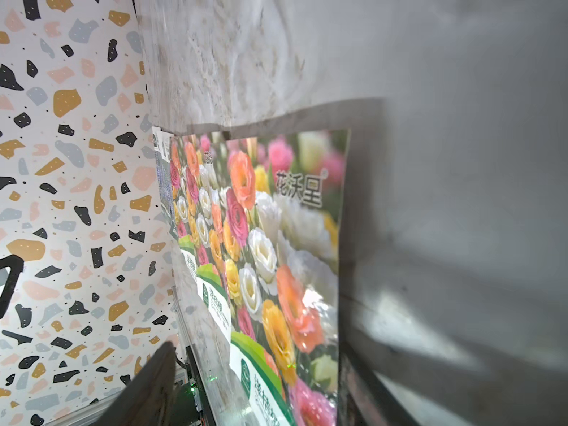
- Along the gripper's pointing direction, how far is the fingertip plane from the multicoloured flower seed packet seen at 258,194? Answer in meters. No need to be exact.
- 0.05 meters more.
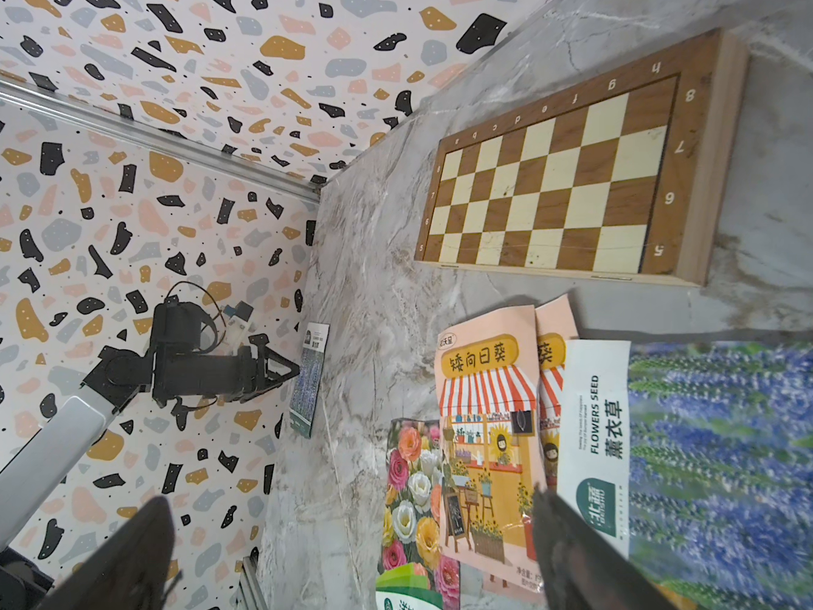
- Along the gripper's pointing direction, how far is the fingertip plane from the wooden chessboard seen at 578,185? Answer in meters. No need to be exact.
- 0.20 meters more.
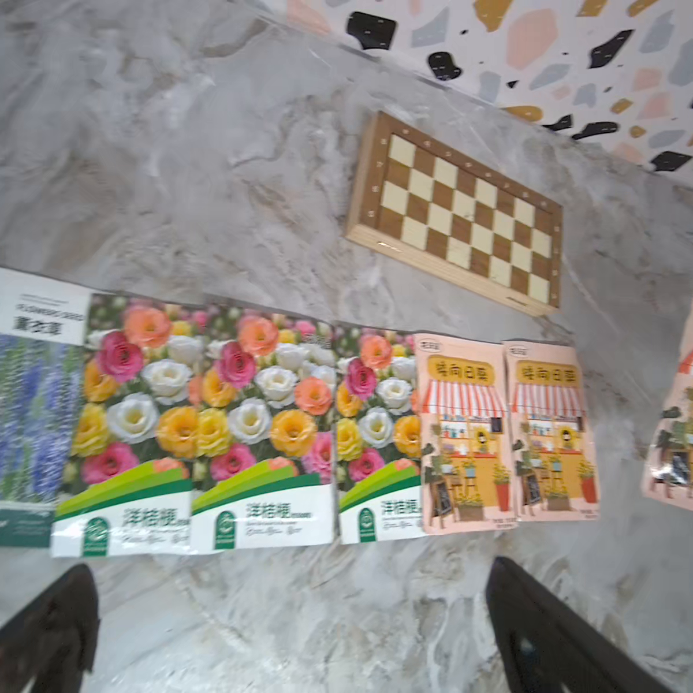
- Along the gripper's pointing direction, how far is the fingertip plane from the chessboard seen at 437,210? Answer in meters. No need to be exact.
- 0.34 meters more.
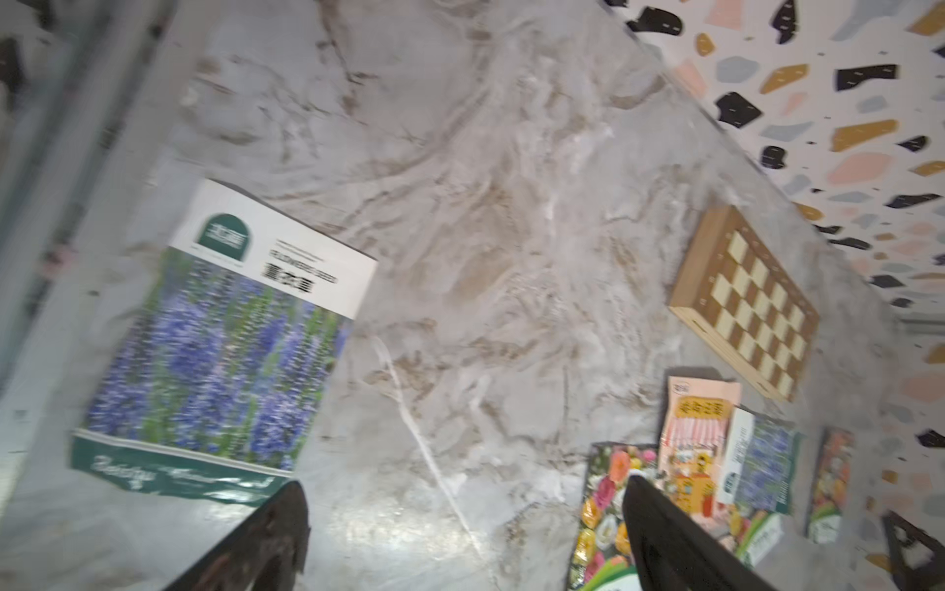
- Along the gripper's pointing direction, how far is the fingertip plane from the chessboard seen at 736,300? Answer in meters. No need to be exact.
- 0.27 meters more.
